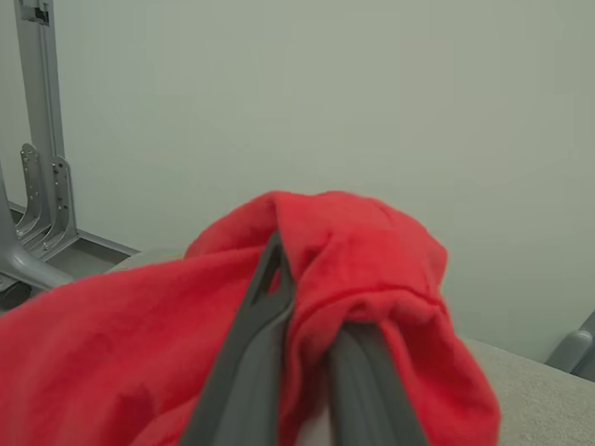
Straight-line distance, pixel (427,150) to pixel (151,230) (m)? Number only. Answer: 0.485
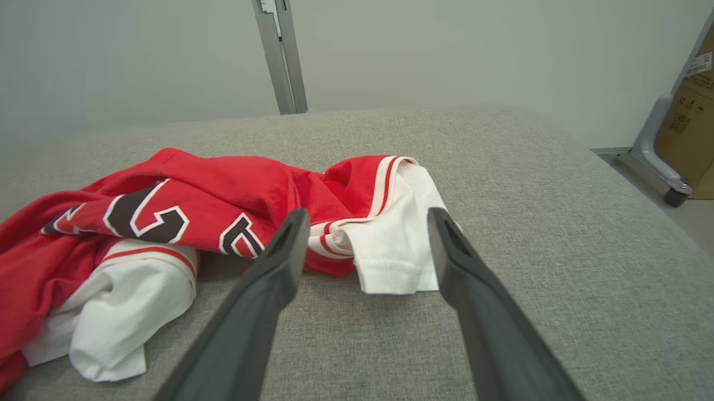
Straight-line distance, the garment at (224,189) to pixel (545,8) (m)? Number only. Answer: 0.725
